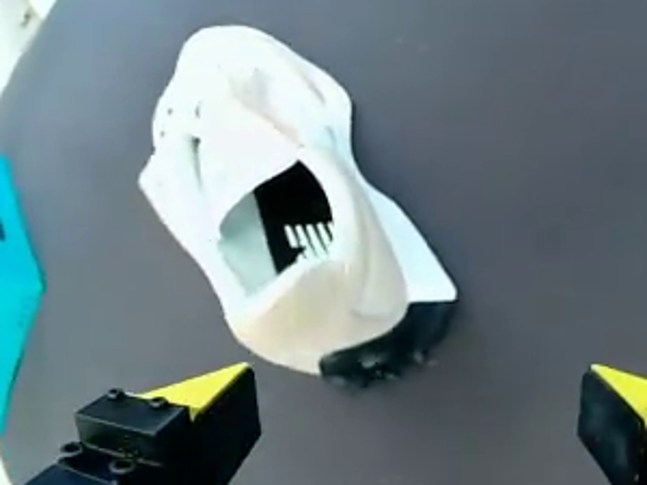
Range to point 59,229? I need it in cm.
48.8 centimetres

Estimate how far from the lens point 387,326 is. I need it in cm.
19.8 centimetres

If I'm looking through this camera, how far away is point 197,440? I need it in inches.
3.5 inches

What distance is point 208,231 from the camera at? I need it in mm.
223 millimetres

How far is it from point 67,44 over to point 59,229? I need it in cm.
36.4 centimetres

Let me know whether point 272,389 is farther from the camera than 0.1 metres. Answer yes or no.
yes

